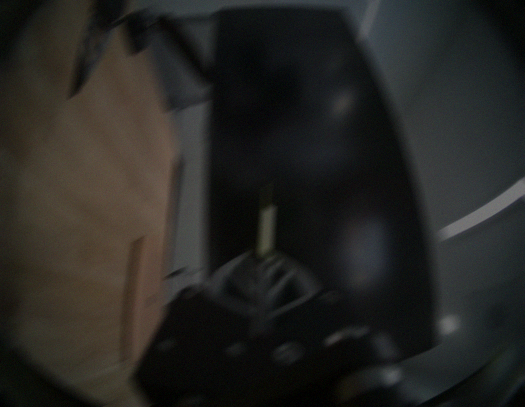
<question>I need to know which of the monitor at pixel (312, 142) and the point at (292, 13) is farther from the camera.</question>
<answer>point at (292, 13)</answer>
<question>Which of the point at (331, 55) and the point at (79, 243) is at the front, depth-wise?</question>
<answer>point at (79, 243)</answer>
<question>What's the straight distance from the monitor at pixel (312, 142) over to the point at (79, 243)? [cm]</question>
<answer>42.4</answer>
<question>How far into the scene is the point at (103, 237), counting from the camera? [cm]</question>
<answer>34.5</answer>
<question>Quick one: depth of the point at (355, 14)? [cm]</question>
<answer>131.5</answer>
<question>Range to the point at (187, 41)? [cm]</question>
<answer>43.5</answer>
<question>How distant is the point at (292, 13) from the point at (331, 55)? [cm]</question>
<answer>18.7</answer>
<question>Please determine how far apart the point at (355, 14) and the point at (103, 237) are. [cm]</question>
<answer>214.7</answer>
